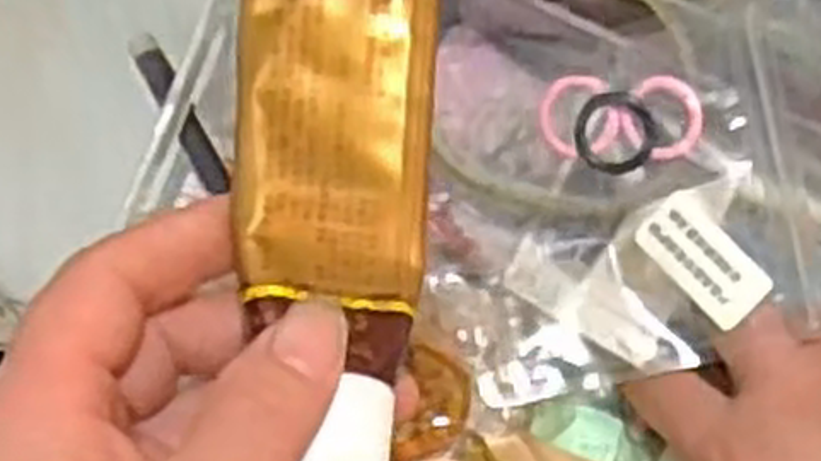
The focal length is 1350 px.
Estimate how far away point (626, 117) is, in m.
0.384
